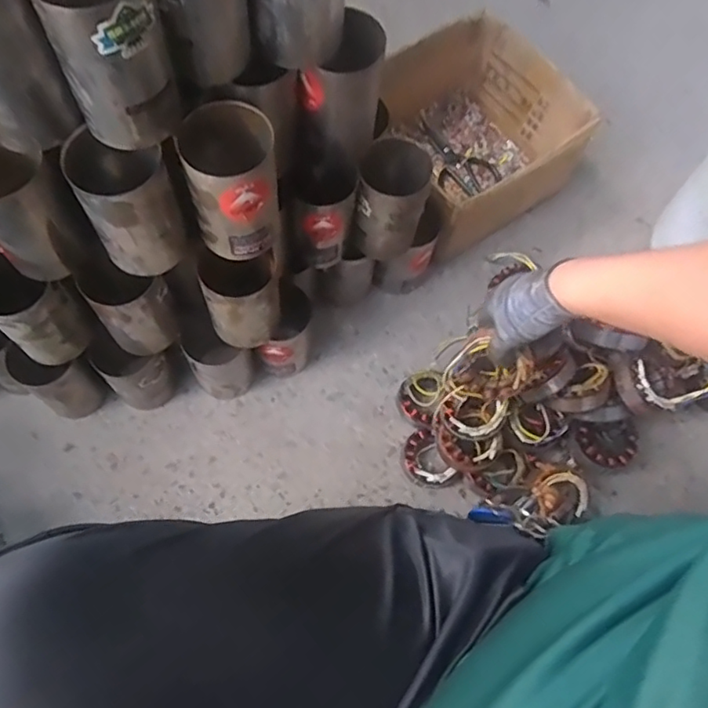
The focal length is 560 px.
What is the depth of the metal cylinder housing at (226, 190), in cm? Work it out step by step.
Opposite edges: (220, 101), (235, 261)
Real span ≈ 17.0 cm
Span in pixels = √((235 − 220)² + (261 − 101)²) = 161 px
Depth = focal length × real span / span in pixels = 560 × 17.0 / 161 = 59.1 cm
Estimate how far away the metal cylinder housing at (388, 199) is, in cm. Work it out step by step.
Opposite edges: (397, 137), (382, 262)
Real span ≈ 17.0 cm
Span in pixels = √((397 − 382)² + (262 − 137)²) = 126 px
Depth = focal length × real span / span in pixels = 560 × 17.0 / 126 = 75.6 cm
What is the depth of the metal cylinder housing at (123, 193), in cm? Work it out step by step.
Opposite edges: (84, 126), (166, 273)
Real span ≈ 17.6 cm
Span in pixels = √((166 − 84)² + (273 − 126)²) = 168 px
Depth = focal length × real span / span in pixels = 560 × 17.6 / 168 = 58.7 cm
